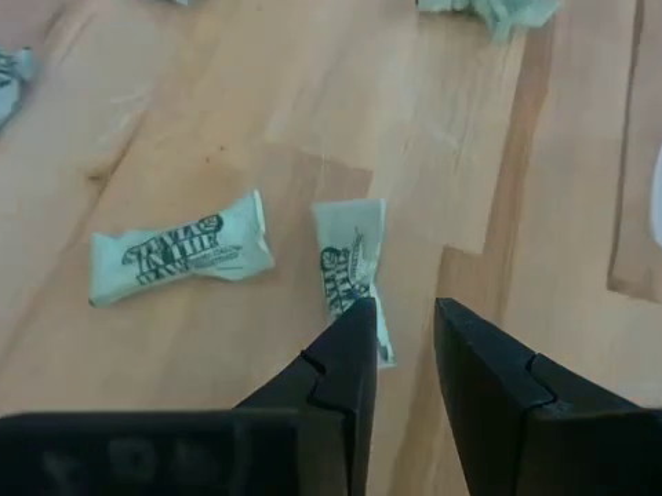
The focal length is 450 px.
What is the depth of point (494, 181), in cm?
16.1
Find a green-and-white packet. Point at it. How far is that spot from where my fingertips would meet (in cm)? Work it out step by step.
Where the fingertips would meet: pixel (415, 321), depth ≈ 10.9 cm
Green-and-white packet: pixel (214, 247), depth ≈ 14.0 cm
Ahead = object depth − fingertip depth = 14.0 − 10.9 = 3.1 cm
Right of the fingertips ≈ -6.0 cm
Down from the fingertips ≈ -1.8 cm
Straight-line distance = √(ahead² + right² + down²) = √(3.1² + (-6.0)² + (-1.8)²) = 7.0 cm
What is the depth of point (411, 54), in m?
0.178
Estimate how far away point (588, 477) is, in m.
0.046
